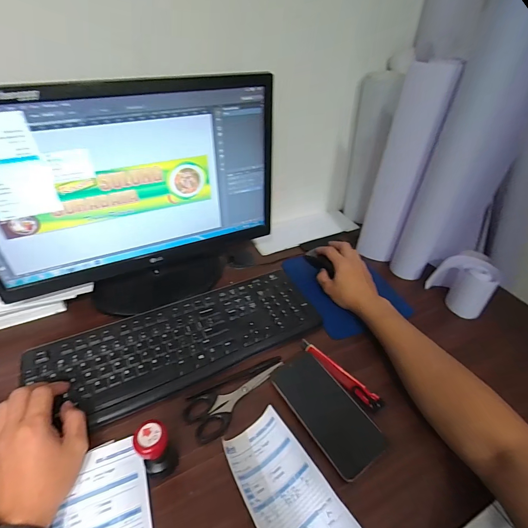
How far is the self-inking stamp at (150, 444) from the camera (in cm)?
34.7
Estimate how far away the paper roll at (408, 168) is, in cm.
56.6
